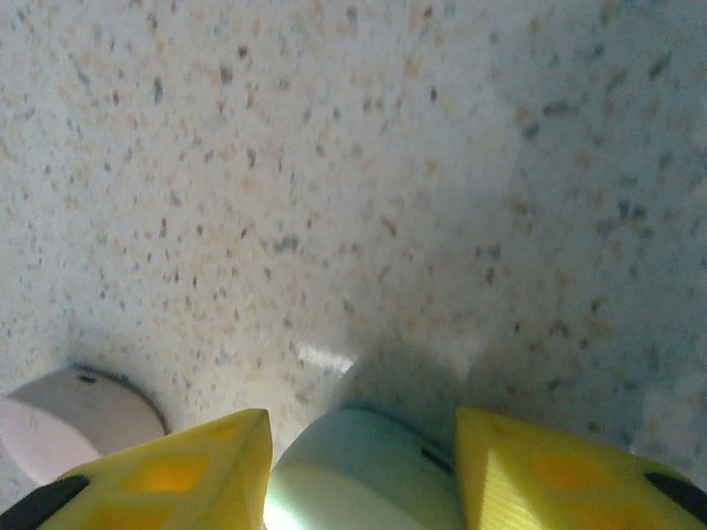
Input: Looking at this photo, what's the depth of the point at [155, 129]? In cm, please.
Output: It's roughly 10.5 centimetres from the lens.
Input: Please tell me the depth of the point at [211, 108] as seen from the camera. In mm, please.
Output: Close to 96 millimetres.
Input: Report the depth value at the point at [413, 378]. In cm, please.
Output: 10.0 centimetres from the camera.
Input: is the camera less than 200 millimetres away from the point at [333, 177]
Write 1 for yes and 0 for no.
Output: 1
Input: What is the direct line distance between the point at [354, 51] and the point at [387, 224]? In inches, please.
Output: Straight line: 1.3 inches.
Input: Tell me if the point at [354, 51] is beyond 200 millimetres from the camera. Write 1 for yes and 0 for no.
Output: 0
